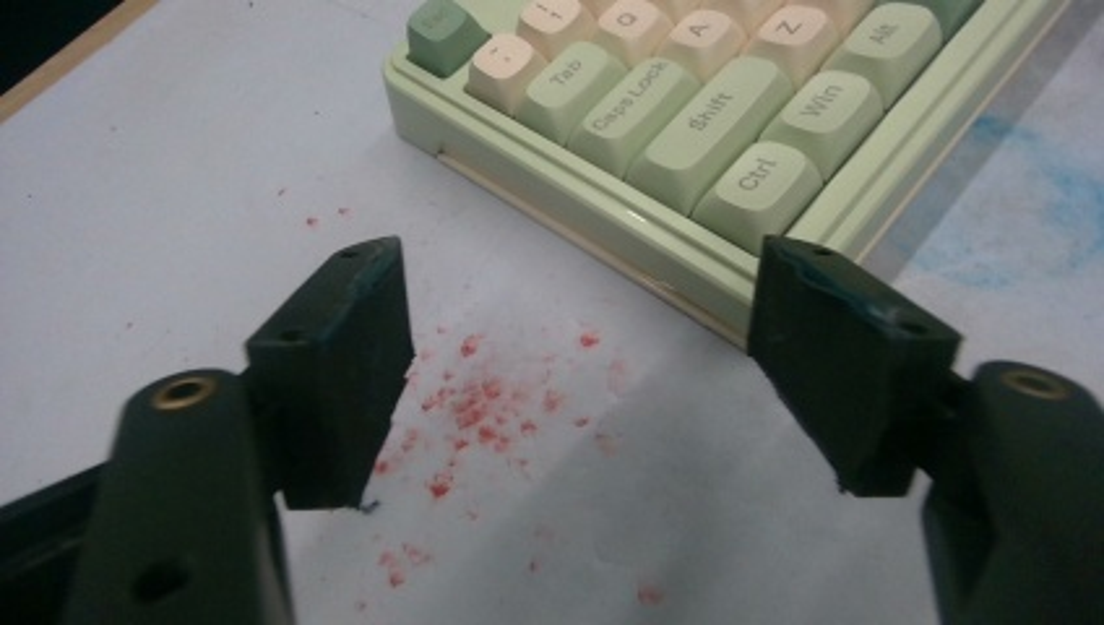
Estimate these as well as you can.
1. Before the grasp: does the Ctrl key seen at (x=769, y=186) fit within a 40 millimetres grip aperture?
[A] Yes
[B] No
A
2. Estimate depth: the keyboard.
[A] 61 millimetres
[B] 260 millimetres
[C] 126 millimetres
C
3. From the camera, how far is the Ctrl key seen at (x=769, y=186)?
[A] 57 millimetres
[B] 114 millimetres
B
